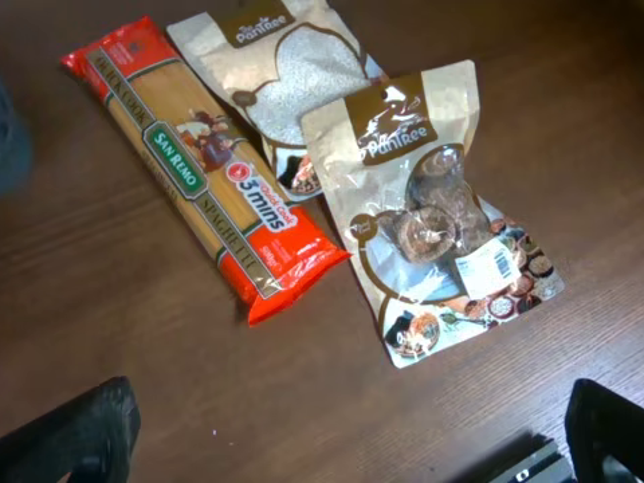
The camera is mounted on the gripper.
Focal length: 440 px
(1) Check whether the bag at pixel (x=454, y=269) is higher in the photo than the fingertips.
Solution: Yes.
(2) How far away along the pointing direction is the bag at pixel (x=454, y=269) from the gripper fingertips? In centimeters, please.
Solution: 25.7 cm.
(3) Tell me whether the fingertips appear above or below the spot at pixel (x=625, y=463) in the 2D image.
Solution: Above.
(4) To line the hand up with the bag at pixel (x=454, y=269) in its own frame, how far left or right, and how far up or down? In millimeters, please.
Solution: Right 84 mm and down 105 mm.
